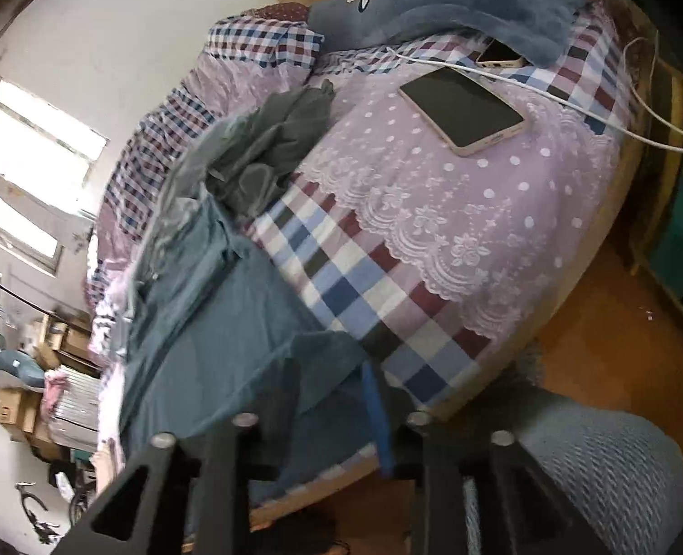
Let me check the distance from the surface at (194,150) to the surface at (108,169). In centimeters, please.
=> 89.5cm.
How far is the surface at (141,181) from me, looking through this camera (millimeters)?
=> 793mm.
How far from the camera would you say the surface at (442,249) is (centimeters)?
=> 19.0cm.
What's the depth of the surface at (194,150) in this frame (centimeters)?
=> 66.7cm.
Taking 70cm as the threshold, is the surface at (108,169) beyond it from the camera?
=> Yep.
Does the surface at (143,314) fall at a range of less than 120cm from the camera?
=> Yep.
